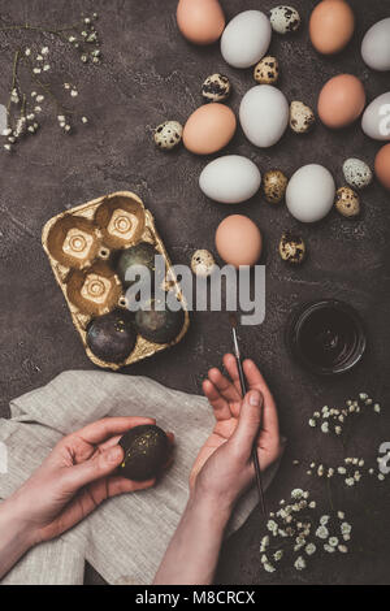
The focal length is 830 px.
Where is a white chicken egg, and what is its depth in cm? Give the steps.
Location: (264, 115)
Edges: (263, 147), (264, 85)
Span in the image = √((264 − 263)² + (147 − 85)²) = 62 px
Real span ≈ 5.7 cm
Distance = focal length × real span ÷ span in the image = 830 × 5.7 ÷ 62 = 76.3 cm
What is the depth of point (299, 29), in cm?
79.4
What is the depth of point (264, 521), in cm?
77.5
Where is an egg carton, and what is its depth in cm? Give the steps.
Location: (94, 263)
Edges: (89, 202), (126, 364)
Span in the image = √((126 − 89)² + (364 − 202)²) = 166 px
Real span ≈ 15.6 cm
Distance = focal length × real span ÷ span in the image = 830 × 15.6 ÷ 166 = 78.0 cm
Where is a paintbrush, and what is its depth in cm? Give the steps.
Location: (245, 391)
Edges: (232, 313), (263, 514)
Span in the image = √((263 − 232)² + (514 − 313)²) = 203 px
Real span ≈ 17.9 cm
Distance = focal length × real span ÷ span in the image = 830 × 17.9 ÷ 203 = 73.2 cm
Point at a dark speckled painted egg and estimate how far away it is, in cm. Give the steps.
Location: (144, 453)
Edges: (133, 479), (155, 425)
Span in the image = √((155 − 133)² + (479 − 425)²) = 58 px
Real span ≈ 5.0 cm
Distance = focal length × real span ÷ span in the image = 830 × 5.0 ÷ 58 = 71.6 cm
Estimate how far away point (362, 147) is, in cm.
79.3
